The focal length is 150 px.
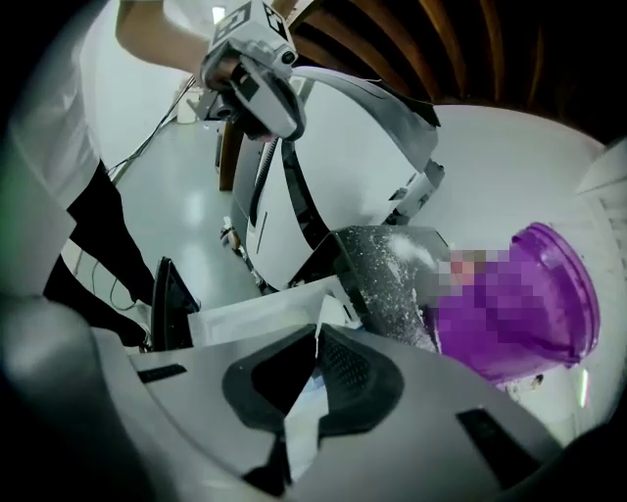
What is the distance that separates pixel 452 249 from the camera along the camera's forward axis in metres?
0.34

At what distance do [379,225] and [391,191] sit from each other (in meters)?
0.25

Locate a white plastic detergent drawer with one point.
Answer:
(257, 313)

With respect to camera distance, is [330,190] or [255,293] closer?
[330,190]

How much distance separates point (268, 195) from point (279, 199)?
57 mm

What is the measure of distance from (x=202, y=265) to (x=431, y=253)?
1.07 meters

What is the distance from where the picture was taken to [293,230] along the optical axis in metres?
0.46

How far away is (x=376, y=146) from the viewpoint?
26.8 cm

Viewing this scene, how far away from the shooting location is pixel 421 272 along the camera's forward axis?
204 millimetres

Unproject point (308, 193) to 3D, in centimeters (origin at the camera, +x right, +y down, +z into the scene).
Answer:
(-2.2, -15.5, 38.6)

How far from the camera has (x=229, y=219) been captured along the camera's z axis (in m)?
0.99

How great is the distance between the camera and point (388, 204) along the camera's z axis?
0.45 m

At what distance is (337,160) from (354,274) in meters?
0.29

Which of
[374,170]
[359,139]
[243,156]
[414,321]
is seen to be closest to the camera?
[414,321]

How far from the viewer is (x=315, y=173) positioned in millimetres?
350

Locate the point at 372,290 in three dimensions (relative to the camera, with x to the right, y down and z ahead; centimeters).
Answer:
(5.3, 3.8, 13.2)

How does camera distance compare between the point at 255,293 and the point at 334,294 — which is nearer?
the point at 334,294

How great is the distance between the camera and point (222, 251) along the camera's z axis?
0.88 meters
